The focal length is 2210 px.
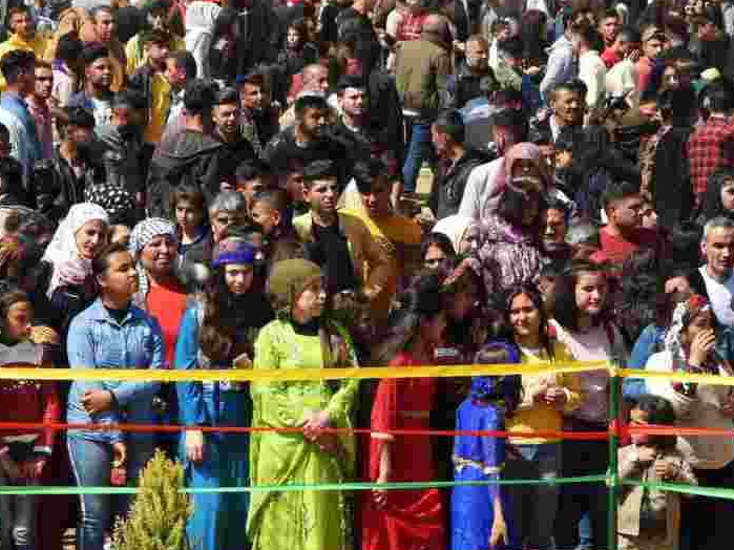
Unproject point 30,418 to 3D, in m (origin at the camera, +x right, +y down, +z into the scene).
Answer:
(-1.37, 0.59, 9.01)

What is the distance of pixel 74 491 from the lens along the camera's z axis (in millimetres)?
8204

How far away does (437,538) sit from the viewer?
9161mm

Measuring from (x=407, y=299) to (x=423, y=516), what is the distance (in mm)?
908

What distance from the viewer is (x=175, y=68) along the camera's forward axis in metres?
14.8

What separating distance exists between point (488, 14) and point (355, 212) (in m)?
12.0

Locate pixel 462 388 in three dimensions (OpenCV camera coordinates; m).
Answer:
(0.40, 0.48, 9.22)

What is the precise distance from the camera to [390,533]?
9.13 metres

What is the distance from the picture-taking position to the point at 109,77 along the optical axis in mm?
14276

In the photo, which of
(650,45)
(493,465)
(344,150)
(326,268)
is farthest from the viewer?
(650,45)

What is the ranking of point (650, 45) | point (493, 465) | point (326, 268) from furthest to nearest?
point (650, 45) → point (326, 268) → point (493, 465)

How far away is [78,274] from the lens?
9.94m

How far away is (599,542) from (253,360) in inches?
68.7

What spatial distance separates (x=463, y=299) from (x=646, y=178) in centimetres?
506

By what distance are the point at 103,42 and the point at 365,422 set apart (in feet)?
24.6

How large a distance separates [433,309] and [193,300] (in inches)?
39.6

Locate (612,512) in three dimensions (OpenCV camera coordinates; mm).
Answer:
(865, 837, 7778)

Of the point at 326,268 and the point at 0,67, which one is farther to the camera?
the point at 0,67

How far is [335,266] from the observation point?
35.4ft

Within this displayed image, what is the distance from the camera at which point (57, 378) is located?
26.9 feet

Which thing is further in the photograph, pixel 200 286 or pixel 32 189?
pixel 32 189

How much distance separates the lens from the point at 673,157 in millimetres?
14341

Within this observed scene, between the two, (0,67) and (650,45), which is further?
(650,45)
